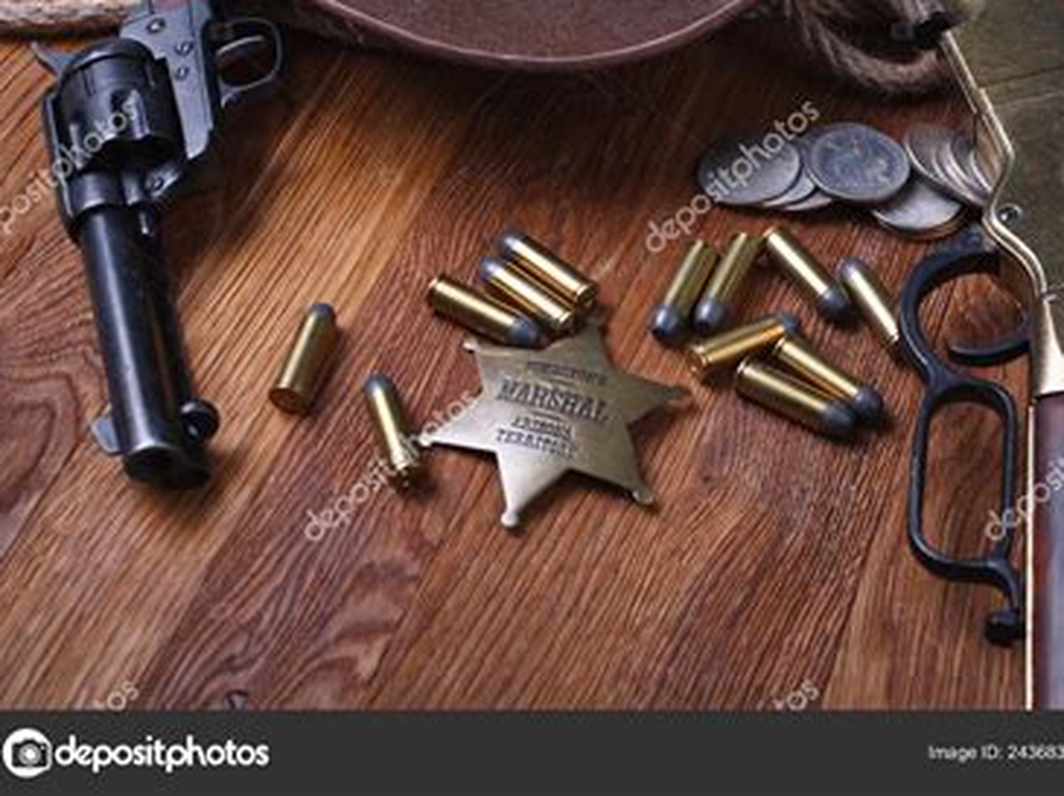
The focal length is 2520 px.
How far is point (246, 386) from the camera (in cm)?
87.3
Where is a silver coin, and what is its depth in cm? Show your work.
Pixel: (858, 164)
Opposite edges: (808, 150), (908, 179)
Apparent span = √((908 − 808)² + (179 − 150)²) = 104 px
Physical span ≈ 3.8 cm
Depth = focal length × physical span ÷ apparent span = 2520 × 3.8 ÷ 104 = 92.1 cm
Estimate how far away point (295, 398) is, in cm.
86.1
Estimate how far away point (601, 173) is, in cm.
93.1
